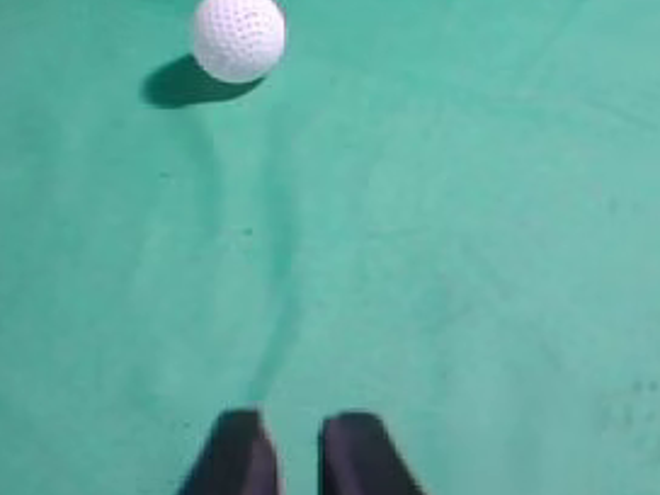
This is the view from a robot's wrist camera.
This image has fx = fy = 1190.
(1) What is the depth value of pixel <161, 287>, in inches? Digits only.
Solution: 16.9
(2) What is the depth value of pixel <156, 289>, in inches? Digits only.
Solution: 16.8
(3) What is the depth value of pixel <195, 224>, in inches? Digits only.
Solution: 17.6
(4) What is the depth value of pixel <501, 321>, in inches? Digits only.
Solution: 15.2
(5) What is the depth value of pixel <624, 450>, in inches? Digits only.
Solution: 13.7
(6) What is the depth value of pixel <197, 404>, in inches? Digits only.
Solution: 15.3
